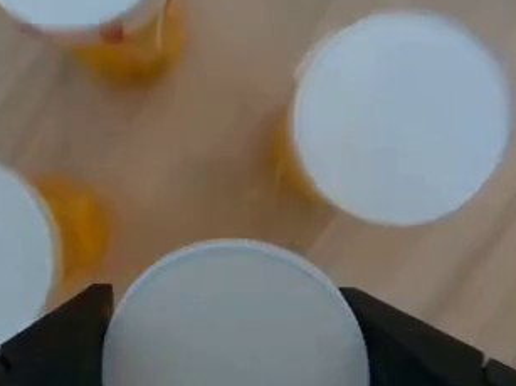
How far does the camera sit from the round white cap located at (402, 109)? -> 10.6 centimetres
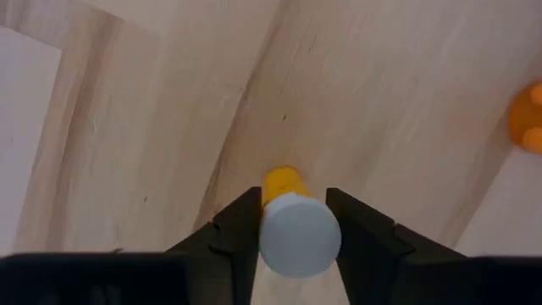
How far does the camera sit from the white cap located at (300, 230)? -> 8.4 centimetres
